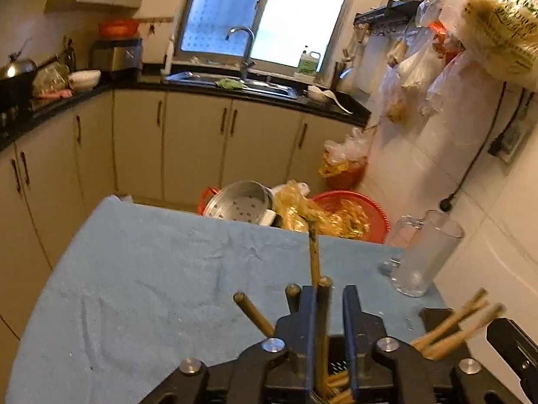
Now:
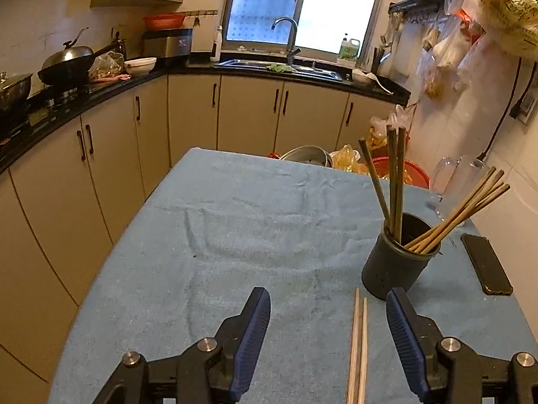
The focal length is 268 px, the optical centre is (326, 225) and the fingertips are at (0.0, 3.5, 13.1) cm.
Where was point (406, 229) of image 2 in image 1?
[334, 357]
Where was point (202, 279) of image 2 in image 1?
[99, 401]
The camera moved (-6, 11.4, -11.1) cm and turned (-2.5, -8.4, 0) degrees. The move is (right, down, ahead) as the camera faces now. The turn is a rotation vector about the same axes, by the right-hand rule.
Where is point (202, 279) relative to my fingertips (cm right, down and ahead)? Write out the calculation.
Same point in image 1: (99, 401)
Lens distortion: too large to triangulate
Depth ≈ 31.3 cm
Right of the camera ≈ -16.0 cm
Down from the camera ≈ 7.0 cm
Offset = (right, down, depth) - fingertips = (-16.0, 7.0, 31.3) - (0.0, 3.5, 13.1) = (-16.0, 3.5, 18.2) cm
Between the fingers? no
